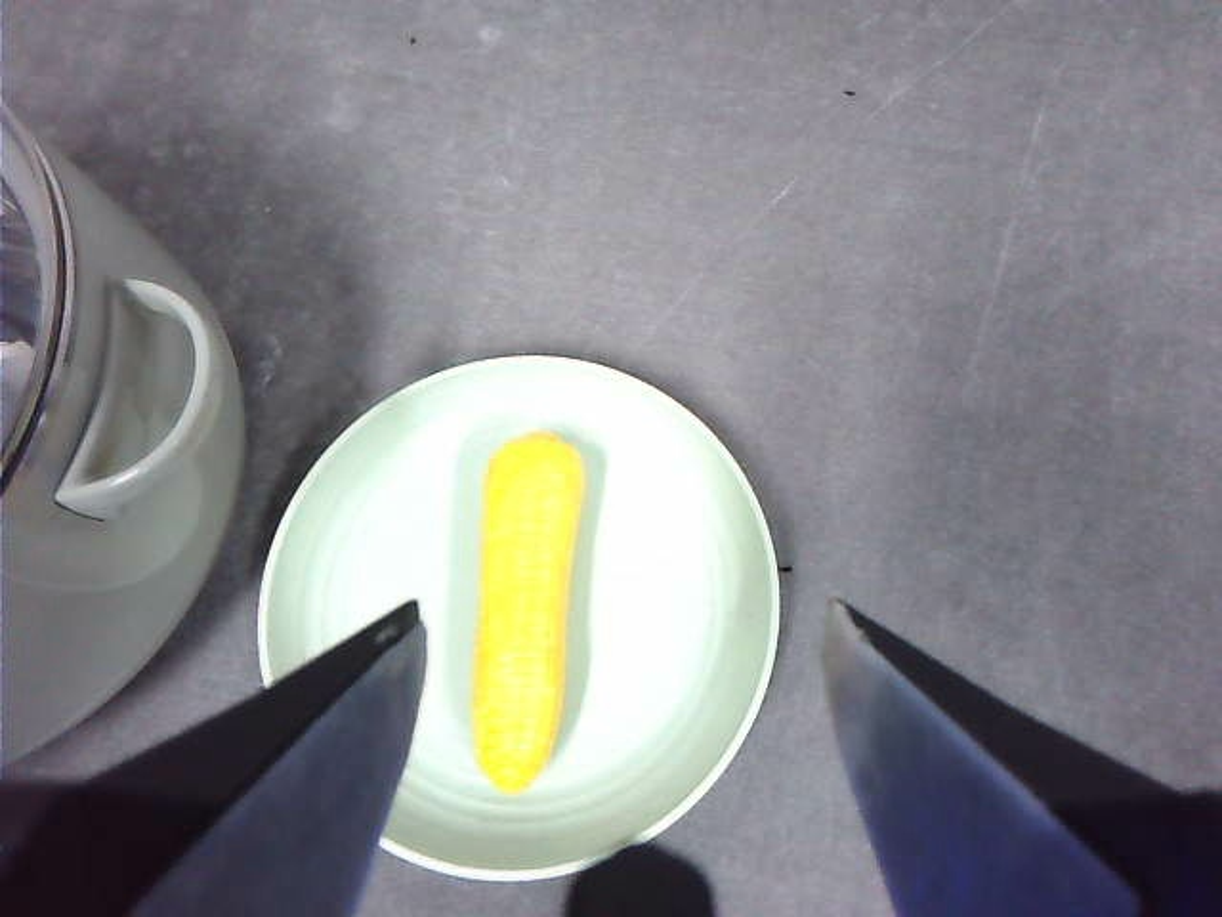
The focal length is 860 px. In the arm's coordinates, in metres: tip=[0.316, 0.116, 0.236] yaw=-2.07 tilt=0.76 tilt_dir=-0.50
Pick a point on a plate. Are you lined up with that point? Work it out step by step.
Plate: pixel (676, 593)
Where the gripper would land if lowered vertically: (618, 735)
Offset right in the image ≈ 0.023 m
Offset up in the image ≈ 0.056 m
Image right, in the arm's axes = (cos(yaw), sin(yaw)) = (cos(-2.07), sin(-2.07)) = (-0.479, -0.878)
Image up, in the arm's axes = (-sin(yaw), cos(yaw)) = (0.878, -0.479)
Move = offset right × image right + offset up × image up = 0.023 × (-0.479, -0.878) + 0.056 × (0.878, -0.479) = (0.038, -0.047) m
Target = tip + move = (0.316, 0.116) + (0.038, -0.047) = (0.354, 0.069) m
Distance to move = √(0.038² + (-0.047)²) = 0.060 m
Lined up (within 0.02 m)? 0.060 ≥ 0.02, so no
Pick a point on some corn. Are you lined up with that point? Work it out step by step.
Corn: pixel (537, 478)
Where the gripper would land if lowered vertically: (618, 735)
Offset right in the image ≈ -0.033 m
Offset up in the image ≈ 0.090 m
Image right, in the arm's axes = (cos(yaw), sin(yaw)) = (cos(-2.07), sin(-2.07)) = (-0.479, -0.878)
Image up, in the arm's axes = (-sin(yaw), cos(yaw)) = (0.878, -0.479)
Move = offset right × image right + offset up × image up = -0.033 × (-0.479, -0.878) + 0.090 × (0.878, -0.479) = (0.095, -0.014) m
Target = tip + move = (0.316, 0.116) + (0.095, -0.014) = (0.411, 0.102) m
Distance to move = √(0.095² + (-0.014)²) = 0.096 m
Lined up (within 0.02 m)? 0.096 ≥ 0.02, so no
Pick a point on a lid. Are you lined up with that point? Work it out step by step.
Lid: pixel (31, 228)
Where the gripper would land if lowered vertically: (618, 735)
Offset right in the image ≈ -0.184 m
Offset up in the image ≈ 0.138 m
Image right, in the arm's axes = (cos(yaw), sin(yaw)) = (cos(-2.07), sin(-2.07)) = (-0.479, -0.878)
Image up, in the arm's axes = (-sin(yaw), cos(yaw)) = (0.878, -0.479)
Move = offset right × image right + offset up × image up = -0.184 × (-0.479, -0.878) + 0.138 × (0.878, -0.479) = (0.209, 0.095) m
Target = tip + move = (0.316, 0.116) + (0.209, 0.095) = (0.525, 0.211) m
Distance to move = √(0.209² + 0.095²) = 0.230 m
Lined up (within 0.02 m)? 0.230 ≥ 0.02, so no
